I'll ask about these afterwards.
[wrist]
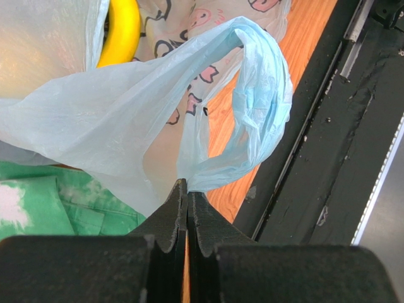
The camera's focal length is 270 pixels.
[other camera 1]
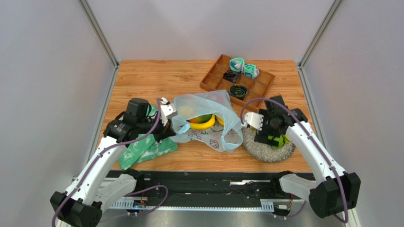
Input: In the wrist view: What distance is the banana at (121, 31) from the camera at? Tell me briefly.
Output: It's about 298 mm away.
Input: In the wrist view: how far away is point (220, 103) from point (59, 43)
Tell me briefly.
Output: Somewhere around 190 mm.
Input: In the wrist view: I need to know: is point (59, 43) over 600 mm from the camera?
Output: no
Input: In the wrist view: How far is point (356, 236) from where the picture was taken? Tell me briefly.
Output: About 366 mm from the camera.
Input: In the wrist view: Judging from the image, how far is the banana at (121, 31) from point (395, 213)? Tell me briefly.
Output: Straight line: 422 mm.
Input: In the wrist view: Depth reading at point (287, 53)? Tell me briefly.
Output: Looks like 373 mm.
